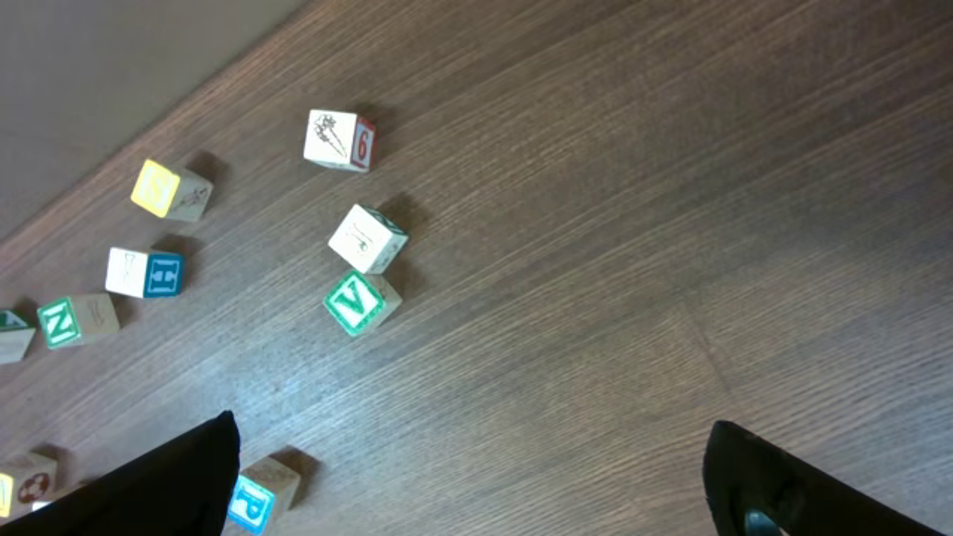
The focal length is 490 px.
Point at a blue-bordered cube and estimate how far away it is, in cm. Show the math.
Location: (143, 273)
Endpoints: (143, 296), (147, 251)
Size in the image = sqrt((147 - 143)**2 + (296 - 251)**2) = 45 px
Physical size ~ 2.9 cm
Distance = focal length * physical size / size in the image = 490 * 2.9 / 45 = 31.6 cm
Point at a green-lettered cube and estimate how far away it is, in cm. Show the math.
Location: (362, 300)
Endpoints: (338, 322), (384, 280)
Size in the image = sqrt((384 - 338)**2 + (322 - 280)**2) = 62 px
Physical size ~ 3.6 cm
Distance = focal length * physical size / size in the image = 490 * 3.6 / 62 = 28.5 cm
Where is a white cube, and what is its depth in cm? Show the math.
Location: (368, 240)
Endpoints: (350, 262), (384, 218)
Size in the image = sqrt((384 - 350)**2 + (262 - 218)**2) = 56 px
Physical size ~ 3.3 cm
Distance = focal length * physical size / size in the image = 490 * 3.3 / 56 = 28.9 cm
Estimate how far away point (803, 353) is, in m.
0.26
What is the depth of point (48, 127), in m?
0.30
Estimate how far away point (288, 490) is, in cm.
30.9
